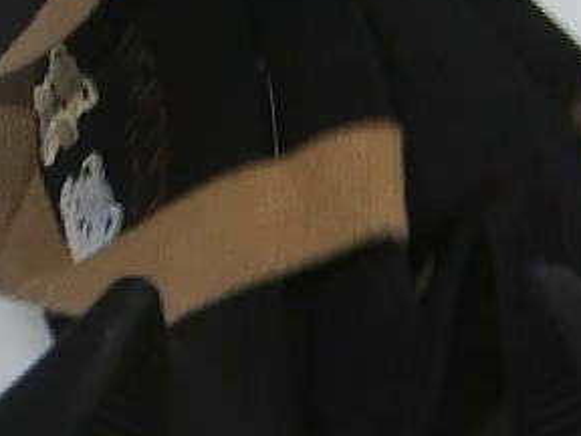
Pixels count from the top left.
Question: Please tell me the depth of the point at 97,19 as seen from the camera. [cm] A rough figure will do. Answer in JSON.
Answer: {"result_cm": 30}

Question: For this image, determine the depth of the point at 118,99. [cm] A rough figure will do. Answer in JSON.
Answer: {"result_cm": 30}

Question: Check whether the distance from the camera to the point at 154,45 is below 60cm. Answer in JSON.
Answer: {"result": true}

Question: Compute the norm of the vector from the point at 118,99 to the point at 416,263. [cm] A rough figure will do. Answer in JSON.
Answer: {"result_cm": 12}

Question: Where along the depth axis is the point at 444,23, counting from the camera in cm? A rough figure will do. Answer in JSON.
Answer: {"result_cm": 22}

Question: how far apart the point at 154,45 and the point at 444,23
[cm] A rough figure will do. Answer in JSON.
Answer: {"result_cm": 10}

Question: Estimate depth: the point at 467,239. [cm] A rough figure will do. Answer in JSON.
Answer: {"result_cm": 22}

